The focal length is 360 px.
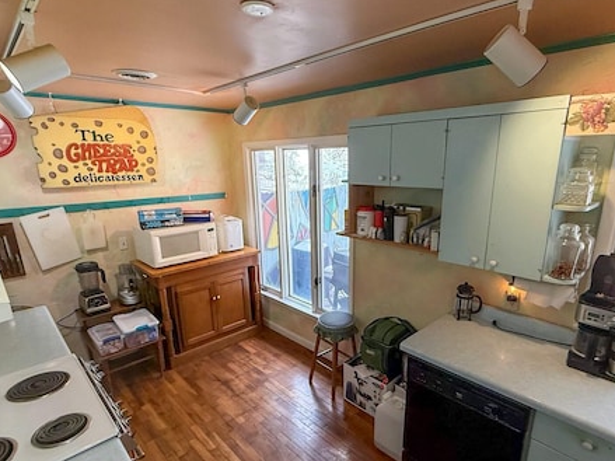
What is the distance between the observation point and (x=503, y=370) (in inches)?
65.3

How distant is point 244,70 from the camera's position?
7.61ft

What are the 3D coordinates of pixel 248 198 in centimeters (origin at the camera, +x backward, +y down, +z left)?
(-394, -32, 62)

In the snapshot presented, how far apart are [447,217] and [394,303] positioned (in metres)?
0.93

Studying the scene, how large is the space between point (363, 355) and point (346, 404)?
0.50 meters

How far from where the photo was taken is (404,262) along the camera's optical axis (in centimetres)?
259

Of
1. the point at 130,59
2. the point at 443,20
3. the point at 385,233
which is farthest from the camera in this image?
the point at 385,233

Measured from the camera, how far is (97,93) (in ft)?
10.1

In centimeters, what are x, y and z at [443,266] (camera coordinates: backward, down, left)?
(-234, 25, -91)

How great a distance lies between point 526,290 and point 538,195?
1.77ft

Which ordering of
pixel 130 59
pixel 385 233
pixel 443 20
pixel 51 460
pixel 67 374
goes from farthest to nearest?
pixel 385 233 > pixel 130 59 > pixel 67 374 > pixel 443 20 > pixel 51 460

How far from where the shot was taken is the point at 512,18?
4.87 ft

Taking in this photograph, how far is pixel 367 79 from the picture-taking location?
2.57m

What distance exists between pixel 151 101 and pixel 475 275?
10.2 feet

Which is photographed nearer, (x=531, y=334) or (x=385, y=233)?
(x=531, y=334)

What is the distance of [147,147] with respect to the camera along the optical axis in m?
3.46

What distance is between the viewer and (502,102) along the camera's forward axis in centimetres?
183

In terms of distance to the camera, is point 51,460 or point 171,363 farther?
point 171,363

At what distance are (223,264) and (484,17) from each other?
9.16ft

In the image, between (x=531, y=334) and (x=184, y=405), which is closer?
(x=531, y=334)

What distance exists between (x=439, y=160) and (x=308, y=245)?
1.79m

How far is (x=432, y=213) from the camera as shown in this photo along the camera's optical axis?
2367 mm

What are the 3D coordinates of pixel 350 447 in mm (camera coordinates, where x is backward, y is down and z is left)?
(-2286, 1461, -296)
